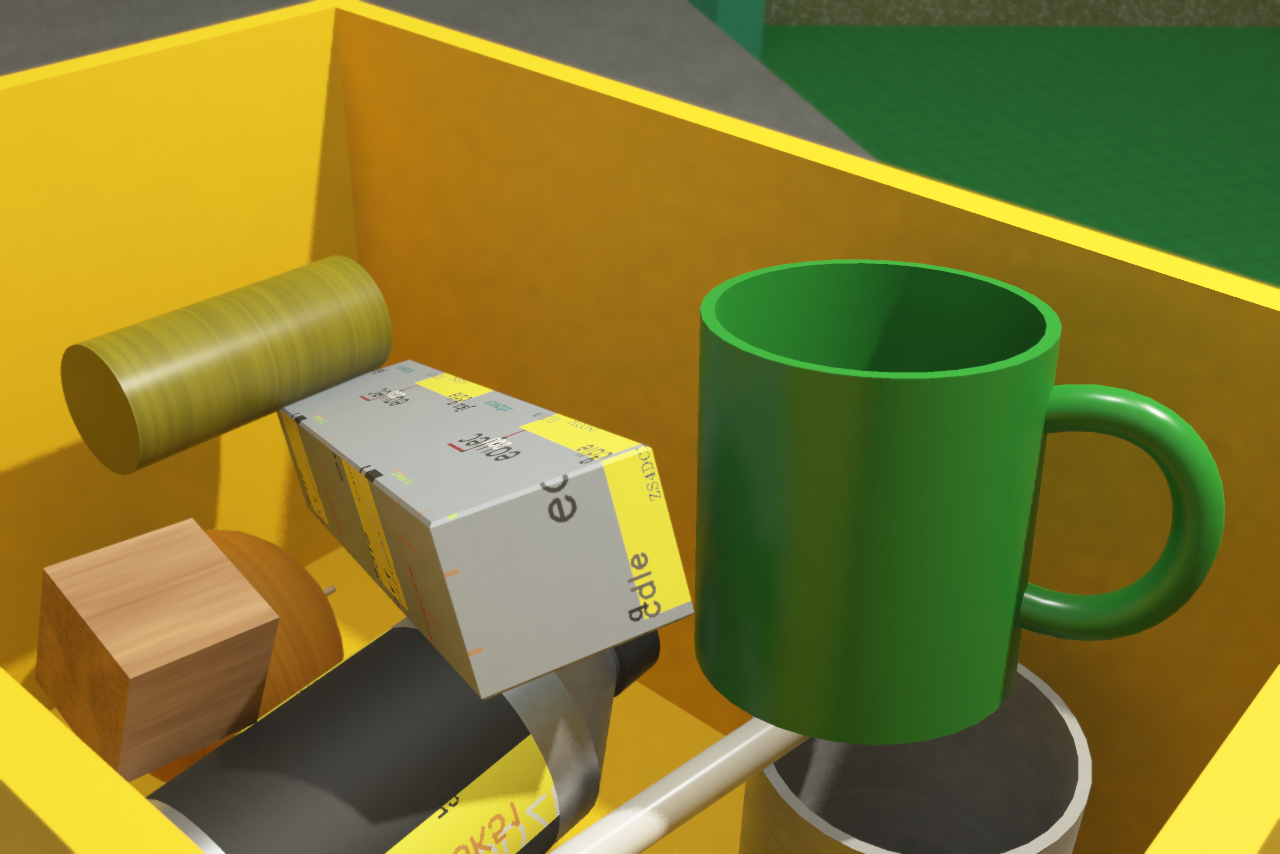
Estimate the camera's range to the cylinder at <223, 362>. Use centimetres. ~39.4 centimetres.
Give me the depth of the bottle at <409, 759>. Use centimetres. ~28.6 centimetres.
Of point <140, 31> and the cube at <153, 647>, which has the smaller depth? The cube at <153, 647>.
Guess how far point <262, 3> is from the lens. Use centimetres. ~123.7 centimetres.
how far past the mug at <901, 496> is point <42, 557>, depth-wise
Use centimetres. ~19.3 centimetres.
In this picture, how far from the camera is point <1071, 155>, in centimetres? ~272.2 centimetres.
In the actual world, the cube at <153, 647> is how far from the cylinder at <223, 362>, in centimetres? ~14.4 centimetres.
